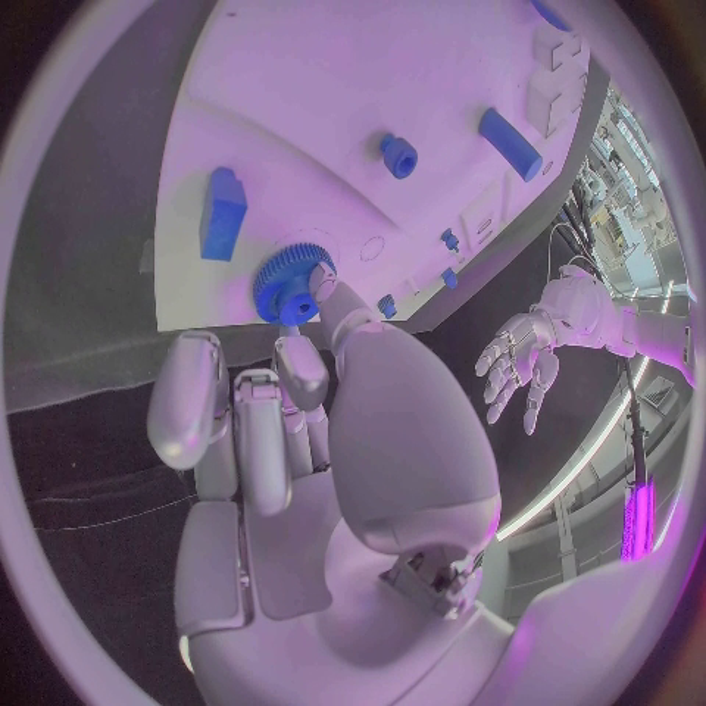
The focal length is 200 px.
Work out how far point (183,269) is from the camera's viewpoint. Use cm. 7.9cm.
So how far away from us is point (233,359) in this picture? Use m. 0.184m.
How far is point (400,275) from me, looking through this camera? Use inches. 8.6in.
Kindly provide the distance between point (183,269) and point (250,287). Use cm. 4.7cm.
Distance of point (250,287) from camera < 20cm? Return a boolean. True
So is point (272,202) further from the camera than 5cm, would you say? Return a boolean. True
